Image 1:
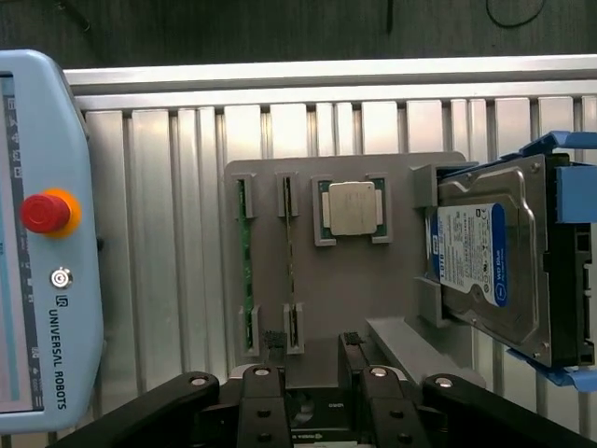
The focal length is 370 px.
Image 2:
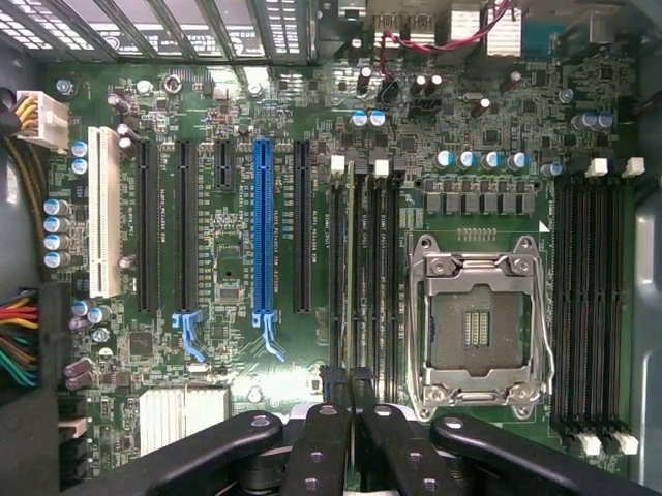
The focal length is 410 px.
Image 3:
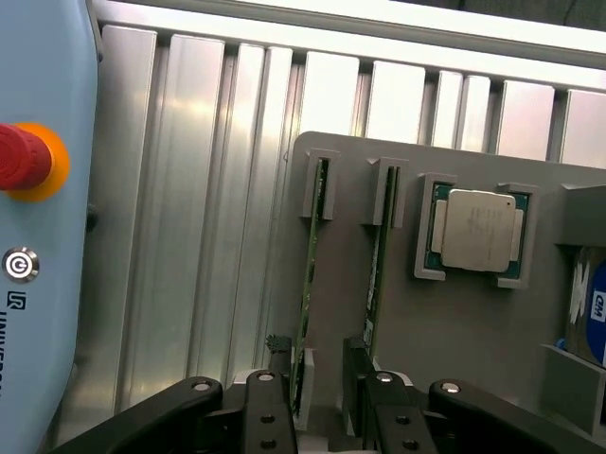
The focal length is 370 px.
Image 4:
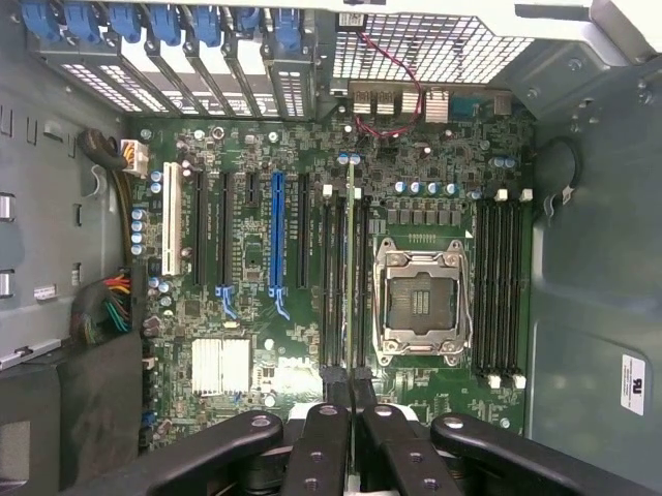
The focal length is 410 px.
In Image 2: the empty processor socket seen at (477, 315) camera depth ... 22.3 cm
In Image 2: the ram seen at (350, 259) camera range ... 21.3 cm
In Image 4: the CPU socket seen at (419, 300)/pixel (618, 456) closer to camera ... Pixel (618, 456)
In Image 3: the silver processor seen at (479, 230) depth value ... 20.1 cm
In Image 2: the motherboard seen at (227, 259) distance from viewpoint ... 22.1 cm
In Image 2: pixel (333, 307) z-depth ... 22.2 cm
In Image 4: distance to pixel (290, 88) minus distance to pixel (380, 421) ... 15.2 cm
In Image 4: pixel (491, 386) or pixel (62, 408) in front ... Pixel (62, 408)
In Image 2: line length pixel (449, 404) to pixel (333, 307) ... 8.3 cm
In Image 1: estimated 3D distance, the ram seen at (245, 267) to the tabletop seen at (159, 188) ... 10.5 cm
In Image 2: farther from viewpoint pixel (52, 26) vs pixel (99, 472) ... Pixel (99, 472)
